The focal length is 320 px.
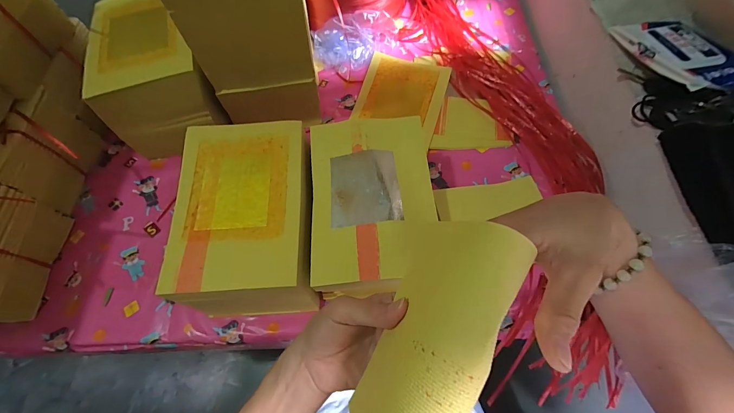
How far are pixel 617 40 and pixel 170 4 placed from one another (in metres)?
0.603

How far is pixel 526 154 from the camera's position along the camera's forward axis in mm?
549

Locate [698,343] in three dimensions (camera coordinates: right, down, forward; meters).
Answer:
(0.231, 0.095, 0.224)

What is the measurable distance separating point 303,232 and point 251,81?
0.889 ft

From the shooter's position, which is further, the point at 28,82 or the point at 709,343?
the point at 28,82

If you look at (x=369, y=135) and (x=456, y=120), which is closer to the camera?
(x=369, y=135)

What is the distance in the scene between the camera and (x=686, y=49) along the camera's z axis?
41.4 centimetres

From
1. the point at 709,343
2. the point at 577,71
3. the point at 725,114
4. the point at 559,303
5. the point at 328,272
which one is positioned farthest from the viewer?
the point at 577,71

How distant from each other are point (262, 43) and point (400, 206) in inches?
11.87

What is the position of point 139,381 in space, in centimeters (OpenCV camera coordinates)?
(-77.0, 59.1, 108.3)

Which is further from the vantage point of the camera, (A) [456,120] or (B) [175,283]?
(A) [456,120]

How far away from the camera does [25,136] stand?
1.500 ft

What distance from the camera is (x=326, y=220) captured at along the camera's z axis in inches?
15.38

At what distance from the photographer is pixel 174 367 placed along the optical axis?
3.555ft

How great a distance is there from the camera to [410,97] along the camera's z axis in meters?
0.621

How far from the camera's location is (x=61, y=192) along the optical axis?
1.654 feet

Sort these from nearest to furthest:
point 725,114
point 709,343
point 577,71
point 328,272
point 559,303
point 559,303
point 709,343
point 328,272
point 725,114
point 577,71

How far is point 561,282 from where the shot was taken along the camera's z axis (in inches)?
7.31

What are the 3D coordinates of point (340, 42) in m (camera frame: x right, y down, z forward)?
(-0.054, -0.329, 0.644)

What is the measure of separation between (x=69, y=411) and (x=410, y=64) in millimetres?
1499

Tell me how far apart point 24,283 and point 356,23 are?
686 mm

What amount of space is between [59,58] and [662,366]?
0.835 metres

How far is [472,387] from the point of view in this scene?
164mm
